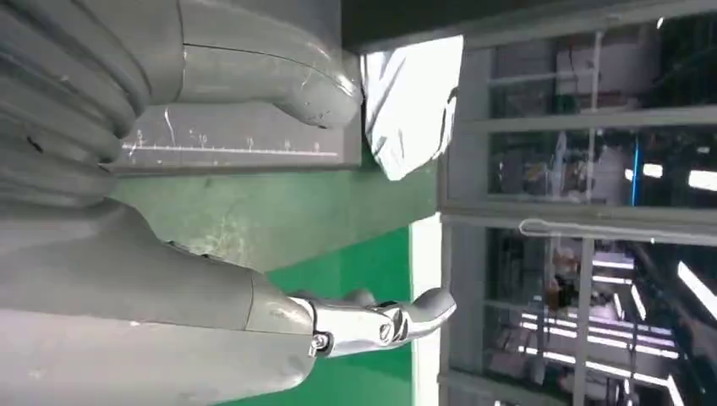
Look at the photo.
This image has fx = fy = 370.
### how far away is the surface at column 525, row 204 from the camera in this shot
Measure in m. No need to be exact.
2.3 metres

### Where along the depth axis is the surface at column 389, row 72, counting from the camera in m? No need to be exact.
0.5 metres

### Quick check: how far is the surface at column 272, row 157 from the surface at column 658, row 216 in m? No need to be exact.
2.3 metres

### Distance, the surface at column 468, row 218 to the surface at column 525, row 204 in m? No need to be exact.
0.4 metres

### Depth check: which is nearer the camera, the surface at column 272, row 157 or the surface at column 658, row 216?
the surface at column 272, row 157

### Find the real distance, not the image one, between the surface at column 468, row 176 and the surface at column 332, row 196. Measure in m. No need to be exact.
2.2 metres

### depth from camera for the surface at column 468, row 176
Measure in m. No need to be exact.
2.5 metres

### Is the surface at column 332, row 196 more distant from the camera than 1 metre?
no

